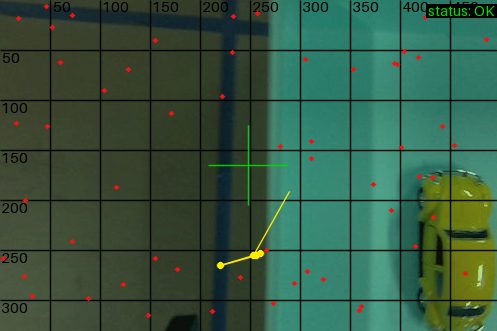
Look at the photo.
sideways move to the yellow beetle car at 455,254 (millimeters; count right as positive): 78
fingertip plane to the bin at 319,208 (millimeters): 184
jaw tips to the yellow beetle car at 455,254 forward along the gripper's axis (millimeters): 144
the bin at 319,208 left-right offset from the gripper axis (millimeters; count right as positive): -7
